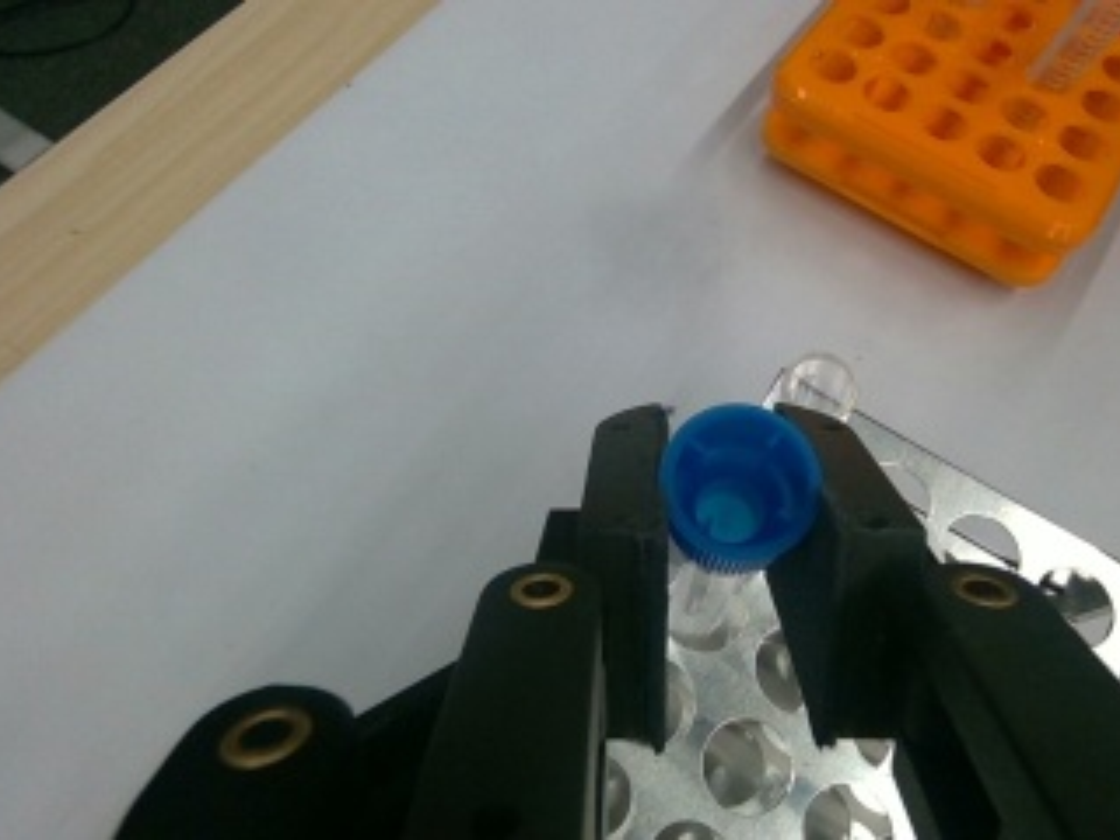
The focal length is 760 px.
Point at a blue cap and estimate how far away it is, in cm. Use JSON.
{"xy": [740, 484], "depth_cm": 9.3}
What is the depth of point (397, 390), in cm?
26.8
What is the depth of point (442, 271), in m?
0.289
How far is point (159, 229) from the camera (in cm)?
31.7
